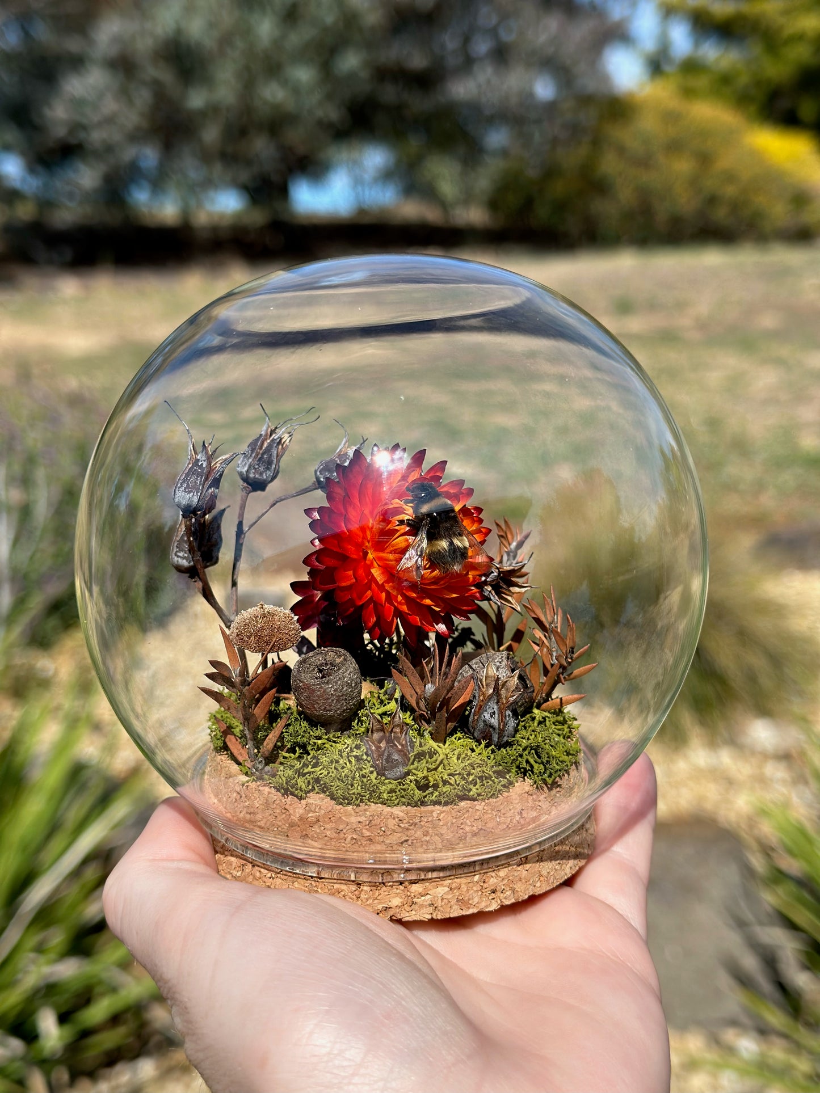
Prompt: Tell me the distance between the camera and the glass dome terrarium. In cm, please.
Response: About 24.4 cm from the camera.

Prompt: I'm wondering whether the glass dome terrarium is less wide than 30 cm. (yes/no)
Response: Yes

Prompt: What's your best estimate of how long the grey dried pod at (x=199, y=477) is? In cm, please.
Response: My estimate is 2.2 cm.

